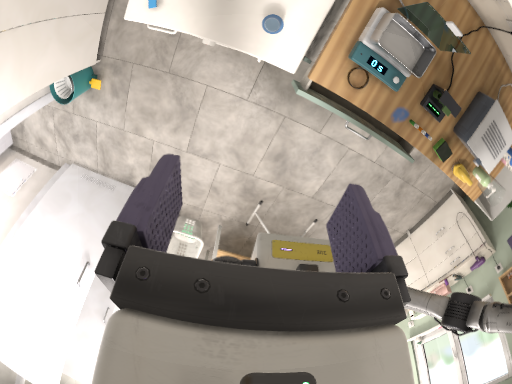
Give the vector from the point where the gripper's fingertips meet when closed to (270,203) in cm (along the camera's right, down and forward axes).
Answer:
(13.5, 10.8, 202.8)

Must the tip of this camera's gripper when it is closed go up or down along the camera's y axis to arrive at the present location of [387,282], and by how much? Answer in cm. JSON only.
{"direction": "down", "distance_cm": 3.1}

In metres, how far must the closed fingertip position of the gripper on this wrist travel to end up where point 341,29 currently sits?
0.61

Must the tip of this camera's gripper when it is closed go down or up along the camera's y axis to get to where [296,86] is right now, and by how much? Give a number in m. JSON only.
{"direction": "up", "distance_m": 0.353}

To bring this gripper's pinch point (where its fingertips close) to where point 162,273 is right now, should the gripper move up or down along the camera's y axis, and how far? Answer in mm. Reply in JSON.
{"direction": "down", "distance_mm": 22}

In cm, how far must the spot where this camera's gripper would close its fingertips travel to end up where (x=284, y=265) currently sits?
58.0

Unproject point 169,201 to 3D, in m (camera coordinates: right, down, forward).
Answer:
(-0.042, 0.005, 0.105)

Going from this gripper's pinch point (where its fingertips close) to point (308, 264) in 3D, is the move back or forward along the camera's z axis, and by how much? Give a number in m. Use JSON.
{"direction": "forward", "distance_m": 0.502}

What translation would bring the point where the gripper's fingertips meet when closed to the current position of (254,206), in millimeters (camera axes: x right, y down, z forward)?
(-18, 139, 2062)

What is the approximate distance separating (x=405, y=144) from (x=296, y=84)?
0.56 meters

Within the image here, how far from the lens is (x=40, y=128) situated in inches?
62.38

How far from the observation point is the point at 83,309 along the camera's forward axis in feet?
6.44

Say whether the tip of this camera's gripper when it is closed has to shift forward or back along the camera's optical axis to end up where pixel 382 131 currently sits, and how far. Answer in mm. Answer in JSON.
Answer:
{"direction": "forward", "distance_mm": 722}

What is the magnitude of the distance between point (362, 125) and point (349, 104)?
0.411ft

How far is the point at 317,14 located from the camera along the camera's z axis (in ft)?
1.64

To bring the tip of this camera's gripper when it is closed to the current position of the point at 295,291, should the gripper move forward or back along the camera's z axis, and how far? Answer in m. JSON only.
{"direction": "back", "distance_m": 0.069}

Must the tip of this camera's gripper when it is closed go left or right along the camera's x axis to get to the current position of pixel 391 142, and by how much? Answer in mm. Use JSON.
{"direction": "right", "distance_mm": 537}

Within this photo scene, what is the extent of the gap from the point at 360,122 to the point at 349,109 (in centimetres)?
10.7

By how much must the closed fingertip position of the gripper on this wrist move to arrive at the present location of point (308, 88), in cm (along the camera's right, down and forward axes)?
(18.8, -37.9, 62.2)

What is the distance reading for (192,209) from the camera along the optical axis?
2.25 meters
